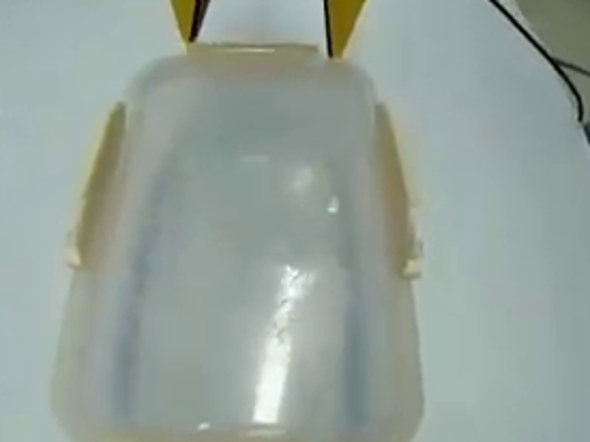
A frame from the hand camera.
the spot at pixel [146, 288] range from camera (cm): 19.2
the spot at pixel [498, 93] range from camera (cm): 31.2
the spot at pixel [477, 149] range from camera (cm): 27.4
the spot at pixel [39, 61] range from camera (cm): 33.1
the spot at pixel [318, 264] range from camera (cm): 20.3
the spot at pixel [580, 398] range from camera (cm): 18.2
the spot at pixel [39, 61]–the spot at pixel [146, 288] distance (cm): 26.8
